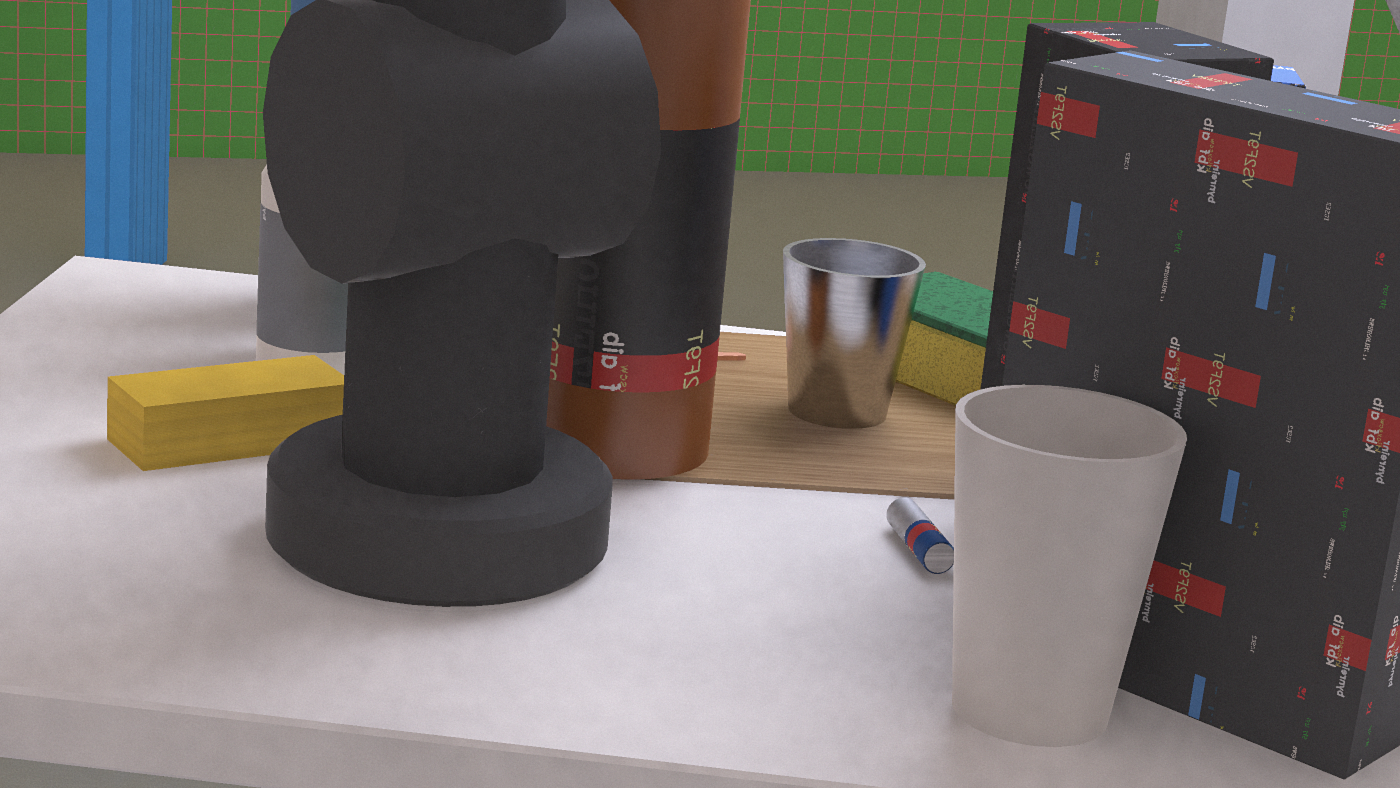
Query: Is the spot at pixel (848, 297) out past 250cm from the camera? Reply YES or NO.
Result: NO
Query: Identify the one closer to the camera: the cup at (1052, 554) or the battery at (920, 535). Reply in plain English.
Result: The closer one is the cup.
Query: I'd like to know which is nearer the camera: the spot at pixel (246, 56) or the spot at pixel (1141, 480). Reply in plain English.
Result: The spot at pixel (1141, 480), it seems.
